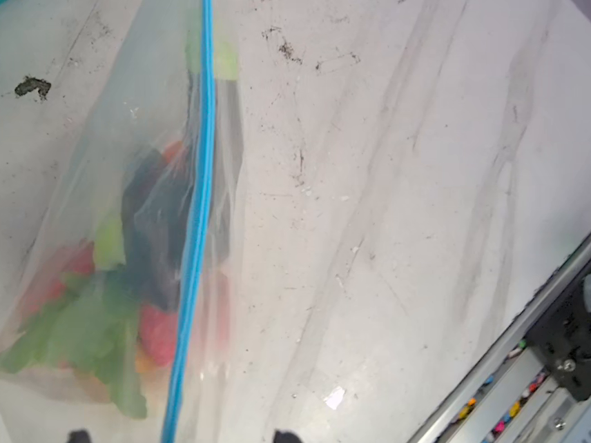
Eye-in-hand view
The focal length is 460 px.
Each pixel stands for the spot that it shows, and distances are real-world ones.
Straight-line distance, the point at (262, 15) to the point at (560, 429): 46.0 cm.
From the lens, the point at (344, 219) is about 46.4 cm away.
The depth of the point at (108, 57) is 40.9 cm.
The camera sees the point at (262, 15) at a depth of 48.0 cm.
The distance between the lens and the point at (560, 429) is 49.8 cm.
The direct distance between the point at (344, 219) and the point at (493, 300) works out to 16.2 cm.
